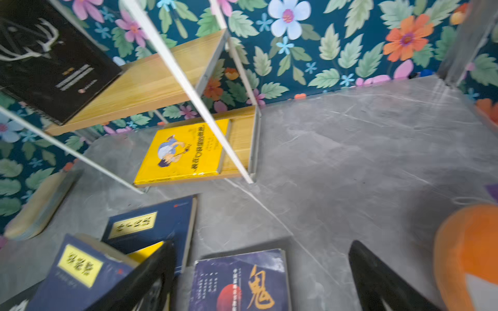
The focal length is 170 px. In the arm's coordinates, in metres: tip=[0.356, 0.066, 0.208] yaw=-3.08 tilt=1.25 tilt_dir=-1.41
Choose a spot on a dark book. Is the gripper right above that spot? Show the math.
Dark book: at (56, 70)
Going straight down, the gripper lands at: (303, 295)
Offset right in the picture ≈ -0.301 m
Offset up in the picture ≈ 0.243 m
Picture right, in the arm's axes = (cos(yaw), sin(yaw)) = (cos(-3.08), sin(-3.08)) = (-0.998, -0.062)
Picture up, in the arm's axes = (-sin(yaw), cos(yaw)) = (0.062, -0.998)
Move = offset right · picture right + offset up · picture up = -0.301 · (-0.998, -0.062) + 0.243 · (0.062, -0.998) = (0.315, -0.224) m
Goal = tip + move = (0.356, 0.066) + (0.315, -0.224) = (0.671, -0.158) m
Distance to move = √(0.315² + (-0.224)²) = 0.387 m
Lined up (within 0.02 m)? 0.387 ≥ 0.02, so no
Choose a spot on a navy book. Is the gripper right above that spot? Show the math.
Navy book: at (239, 282)
Going straight down, the gripper lands at: (303, 295)
Offset right in the picture ≈ -0.082 m
Offset up in the picture ≈ 0.015 m
Picture right, in the arm's axes = (cos(yaw), sin(yaw)) = (cos(-3.08), sin(-3.08)) = (-0.998, -0.062)
Picture up, in the arm's axes = (-sin(yaw), cos(yaw)) = (0.062, -0.998)
Move = offset right · picture right + offset up · picture up = -0.082 · (-0.998, -0.062) + 0.015 · (0.062, -0.998) = (0.083, -0.010) m
Goal = tip + move = (0.356, 0.066) + (0.083, -0.010) = (0.439, 0.056) m
Distance to move = √(0.083² + (-0.010)²) = 0.084 m
Lined up (within 0.02 m)? 0.084 ≥ 0.02, so no
